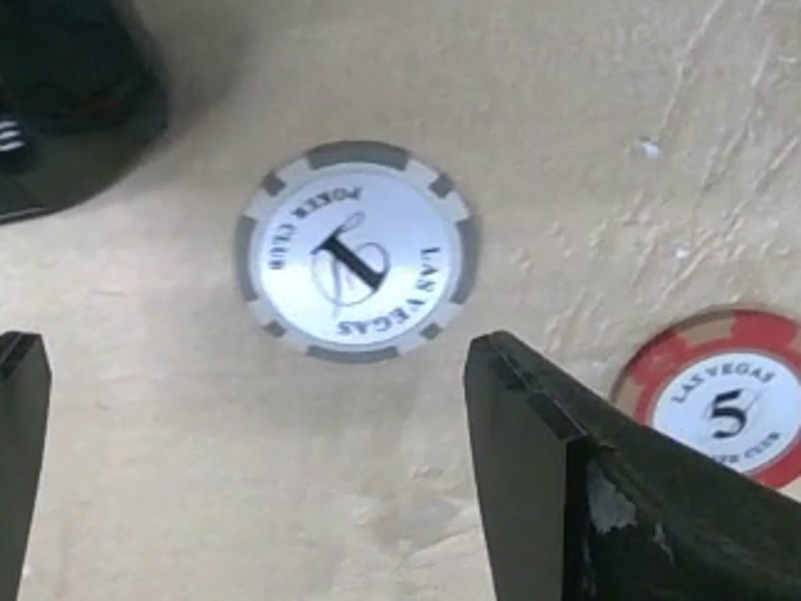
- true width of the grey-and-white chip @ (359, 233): 3.9 cm
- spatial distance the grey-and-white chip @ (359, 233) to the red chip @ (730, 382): 7.0 cm
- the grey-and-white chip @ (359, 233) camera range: 17.8 cm
